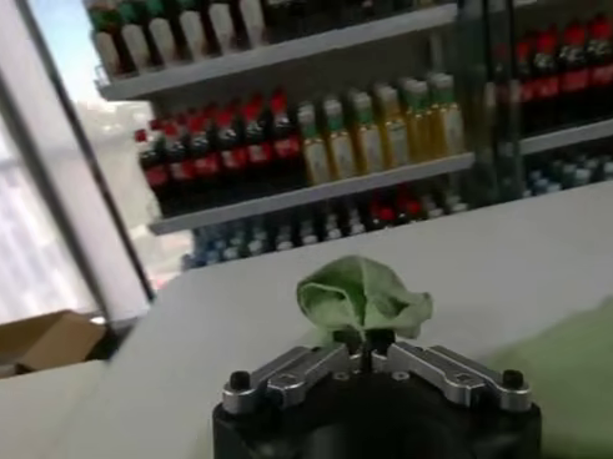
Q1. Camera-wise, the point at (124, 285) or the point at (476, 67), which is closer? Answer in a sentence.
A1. For the point at (124, 285) versus the point at (476, 67), closer to the camera is the point at (476, 67).

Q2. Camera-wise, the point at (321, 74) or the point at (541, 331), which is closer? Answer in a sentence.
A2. For the point at (321, 74) versus the point at (541, 331), closer to the camera is the point at (541, 331).

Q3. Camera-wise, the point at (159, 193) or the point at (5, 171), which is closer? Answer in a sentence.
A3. For the point at (159, 193) versus the point at (5, 171), closer to the camera is the point at (159, 193).

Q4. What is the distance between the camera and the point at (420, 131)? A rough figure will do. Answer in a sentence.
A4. The point at (420, 131) lies at roughly 106 cm from the camera.

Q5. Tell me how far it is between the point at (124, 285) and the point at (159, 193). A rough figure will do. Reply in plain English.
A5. Straight-line distance, the point at (124, 285) to the point at (159, 193): 107 cm.

